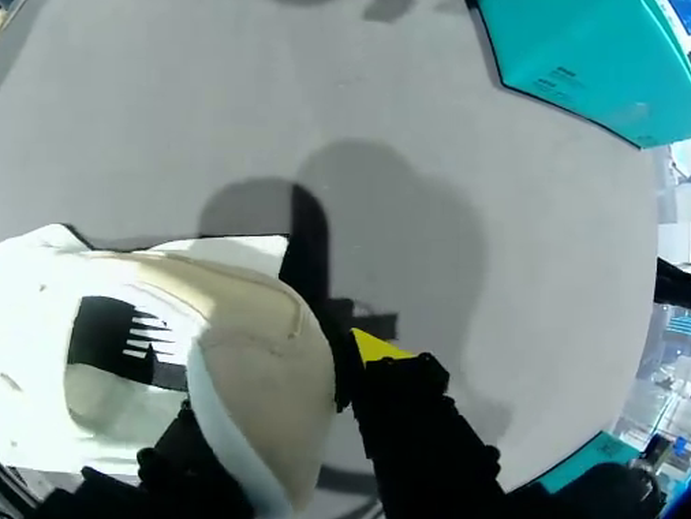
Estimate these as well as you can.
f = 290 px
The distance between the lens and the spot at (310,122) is 5.9 inches.
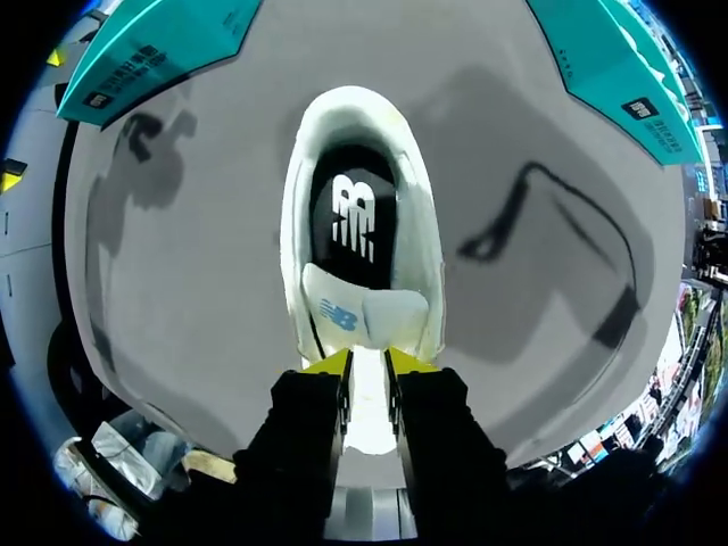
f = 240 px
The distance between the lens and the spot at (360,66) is 7.0 inches.
